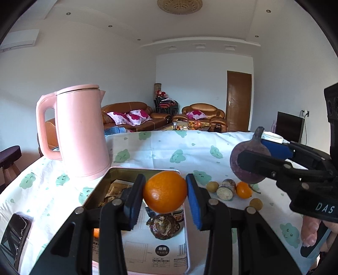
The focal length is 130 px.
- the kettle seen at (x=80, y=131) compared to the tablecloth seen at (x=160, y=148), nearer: The kettle.
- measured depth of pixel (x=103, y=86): 250.8cm.
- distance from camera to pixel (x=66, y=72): 156.9cm.
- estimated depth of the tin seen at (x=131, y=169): 25.9cm.
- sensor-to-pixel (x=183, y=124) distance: 234.2cm.
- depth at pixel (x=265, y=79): 226.8cm.
